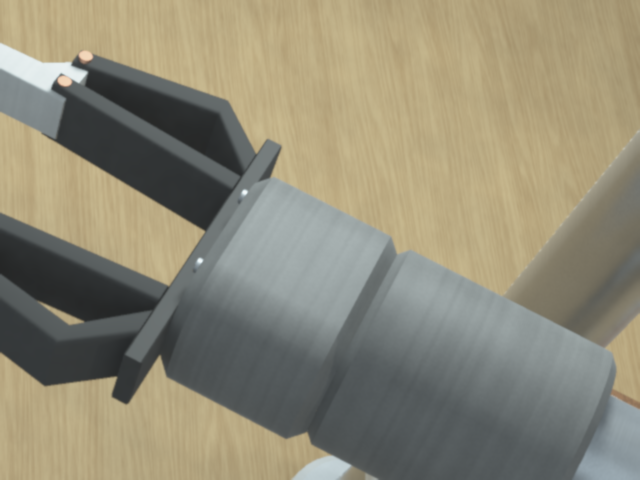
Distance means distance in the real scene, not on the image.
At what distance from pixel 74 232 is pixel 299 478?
19.1cm

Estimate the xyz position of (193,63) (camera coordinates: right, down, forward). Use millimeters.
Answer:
(-79, -110, 1019)

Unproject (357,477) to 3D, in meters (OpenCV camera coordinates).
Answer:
(0.019, 0.118, 0.816)

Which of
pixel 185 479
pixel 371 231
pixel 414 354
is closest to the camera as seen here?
pixel 414 354

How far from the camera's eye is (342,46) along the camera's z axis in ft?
3.531

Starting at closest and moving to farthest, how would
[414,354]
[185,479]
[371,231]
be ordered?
1. [414,354]
2. [371,231]
3. [185,479]

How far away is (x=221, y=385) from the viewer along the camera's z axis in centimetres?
49.9

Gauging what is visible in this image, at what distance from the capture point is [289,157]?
101.3 centimetres

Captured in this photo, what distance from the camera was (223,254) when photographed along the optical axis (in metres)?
0.496

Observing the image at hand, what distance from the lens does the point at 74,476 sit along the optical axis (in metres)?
0.853

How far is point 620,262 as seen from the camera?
0.596 m

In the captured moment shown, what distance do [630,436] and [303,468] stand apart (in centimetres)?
39.5

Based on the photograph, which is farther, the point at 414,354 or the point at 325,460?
the point at 325,460

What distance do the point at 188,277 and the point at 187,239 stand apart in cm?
45.1

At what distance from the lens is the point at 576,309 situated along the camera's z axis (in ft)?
2.054

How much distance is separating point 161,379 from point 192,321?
1.374 feet

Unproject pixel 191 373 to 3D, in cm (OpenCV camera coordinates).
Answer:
(-3.9, 4.1, 50.1)

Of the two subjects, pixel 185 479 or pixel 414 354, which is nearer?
pixel 414 354

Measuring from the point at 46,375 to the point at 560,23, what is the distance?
0.757m

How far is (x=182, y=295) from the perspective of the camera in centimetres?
49.9

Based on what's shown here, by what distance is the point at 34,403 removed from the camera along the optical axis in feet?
2.833

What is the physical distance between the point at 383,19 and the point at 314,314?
2.092ft
